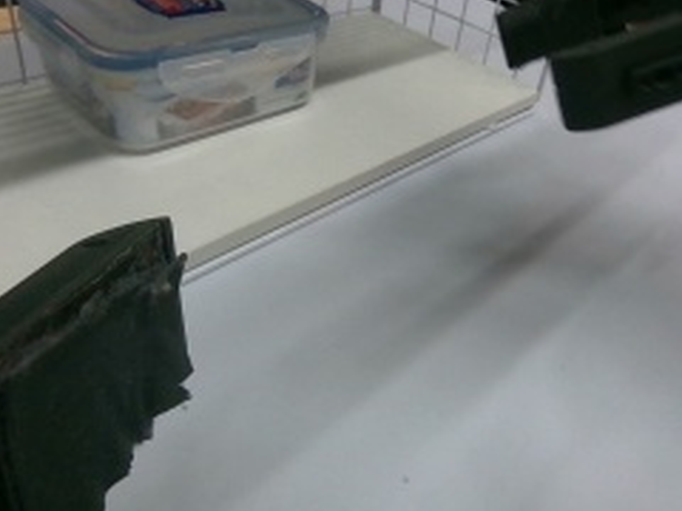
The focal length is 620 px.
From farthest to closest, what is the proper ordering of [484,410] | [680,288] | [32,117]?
[32,117]
[680,288]
[484,410]

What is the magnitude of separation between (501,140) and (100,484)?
0.329 m

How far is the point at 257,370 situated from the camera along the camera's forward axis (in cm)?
22.3

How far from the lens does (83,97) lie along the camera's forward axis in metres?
0.284

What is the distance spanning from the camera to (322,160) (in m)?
0.303

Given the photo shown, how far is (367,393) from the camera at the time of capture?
0.219 metres

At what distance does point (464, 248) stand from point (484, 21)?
0.293m

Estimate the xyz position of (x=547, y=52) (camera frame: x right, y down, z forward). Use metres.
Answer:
(0.081, -0.080, 0.230)

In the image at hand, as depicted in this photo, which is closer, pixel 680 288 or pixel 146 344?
pixel 146 344

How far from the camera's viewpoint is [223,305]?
24.5 centimetres

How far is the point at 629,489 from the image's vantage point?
0.197 m

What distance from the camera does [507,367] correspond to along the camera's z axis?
0.233 meters

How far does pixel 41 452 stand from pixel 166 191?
0.213 meters

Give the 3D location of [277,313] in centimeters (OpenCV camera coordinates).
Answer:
(-2.4, 2.2, 24.4)

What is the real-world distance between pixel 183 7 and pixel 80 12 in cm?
4.4

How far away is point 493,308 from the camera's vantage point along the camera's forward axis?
0.256 m

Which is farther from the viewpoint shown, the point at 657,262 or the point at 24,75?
the point at 24,75

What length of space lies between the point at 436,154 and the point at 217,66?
0.415 feet

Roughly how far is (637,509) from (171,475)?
146 mm

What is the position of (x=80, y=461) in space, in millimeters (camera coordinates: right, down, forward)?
(-29, 23, 74)

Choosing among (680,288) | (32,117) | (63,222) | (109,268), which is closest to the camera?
(109,268)

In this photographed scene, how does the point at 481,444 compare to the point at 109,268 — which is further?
the point at 481,444

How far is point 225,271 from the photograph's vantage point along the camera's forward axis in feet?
0.848
